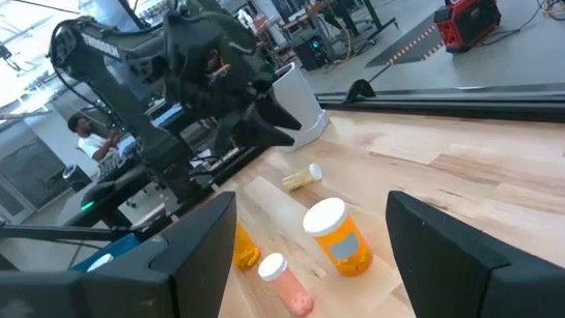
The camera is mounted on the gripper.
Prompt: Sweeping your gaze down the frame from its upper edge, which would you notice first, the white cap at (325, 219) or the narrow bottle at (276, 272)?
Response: The white cap.

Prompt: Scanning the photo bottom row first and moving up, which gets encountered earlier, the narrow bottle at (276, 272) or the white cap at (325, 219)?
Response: The narrow bottle.

